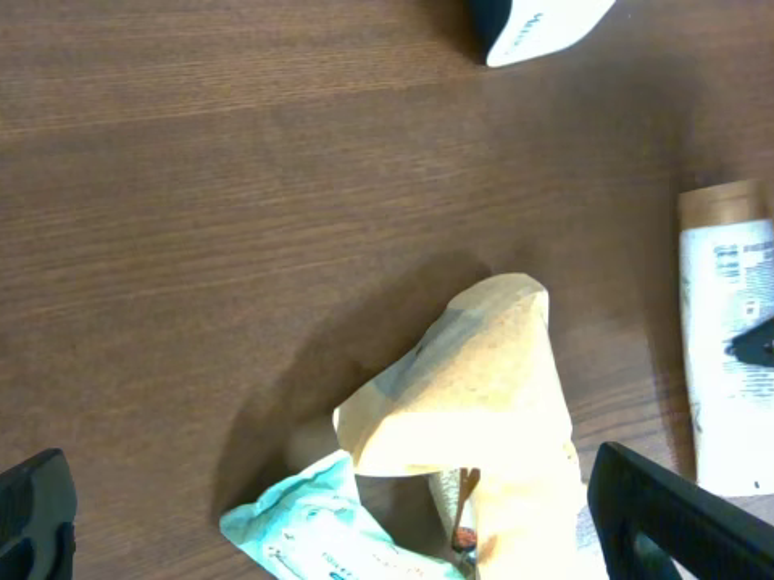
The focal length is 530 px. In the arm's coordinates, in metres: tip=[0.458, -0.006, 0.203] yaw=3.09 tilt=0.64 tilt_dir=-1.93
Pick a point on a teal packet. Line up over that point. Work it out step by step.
Teal packet: pixel (307, 530)
Spot straight below the gripper: (251, 404)
Error right in the image: about 0.027 m
Error up in the image: about -0.061 m
Image right, in the arm's axes = (cos(yaw), sin(yaw)) = (cos(3.09), sin(3.09)) = (-0.999, 0.052)
Image up, in the arm's axes = (-sin(yaw), cos(yaw)) = (-0.052, -0.999)
Move = error right * image right + error up * image up = 0.027 * (-0.999, 0.052) + (-0.061) * (-0.052, -0.999) = (-0.024, 0.062) m
New position = tip + move = (0.458, -0.006) + (-0.024, 0.062) = (0.434, 0.056) m
Distance to move = sqrt((-0.024)^2 + 0.062^2) = 0.066 m
Lined up before the move (within 0.02 m)? 0.066 >= 0.02, so no
